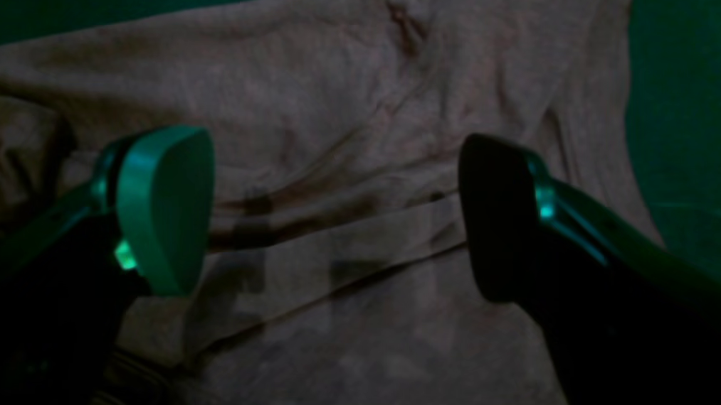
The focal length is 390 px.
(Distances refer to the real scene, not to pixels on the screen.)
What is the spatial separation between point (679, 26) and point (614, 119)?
0.05 meters

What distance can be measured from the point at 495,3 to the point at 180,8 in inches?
5.78

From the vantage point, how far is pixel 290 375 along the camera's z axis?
178 mm

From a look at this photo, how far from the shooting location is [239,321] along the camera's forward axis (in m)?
0.18

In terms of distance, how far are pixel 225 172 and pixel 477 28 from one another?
0.435ft

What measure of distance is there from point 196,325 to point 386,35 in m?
0.16

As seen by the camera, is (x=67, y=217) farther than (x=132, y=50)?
No

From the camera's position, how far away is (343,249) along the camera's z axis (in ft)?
0.58

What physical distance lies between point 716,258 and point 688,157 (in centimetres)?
5.0

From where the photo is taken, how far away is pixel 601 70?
188mm

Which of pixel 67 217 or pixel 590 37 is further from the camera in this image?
pixel 590 37

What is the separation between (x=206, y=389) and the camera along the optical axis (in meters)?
0.18

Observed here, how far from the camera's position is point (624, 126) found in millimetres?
191

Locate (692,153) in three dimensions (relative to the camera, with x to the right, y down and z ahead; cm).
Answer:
(15.6, -2.4, 19.4)

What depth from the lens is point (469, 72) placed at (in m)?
0.18

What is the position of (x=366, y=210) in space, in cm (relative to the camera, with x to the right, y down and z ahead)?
(0.2, 0.4, 17.7)

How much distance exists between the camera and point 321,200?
17.9cm

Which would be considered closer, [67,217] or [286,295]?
[67,217]

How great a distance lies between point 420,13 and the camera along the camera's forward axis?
178 millimetres

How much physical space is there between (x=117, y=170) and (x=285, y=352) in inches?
5.32

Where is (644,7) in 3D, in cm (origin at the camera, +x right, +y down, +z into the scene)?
(13.3, -9.2, 18.9)
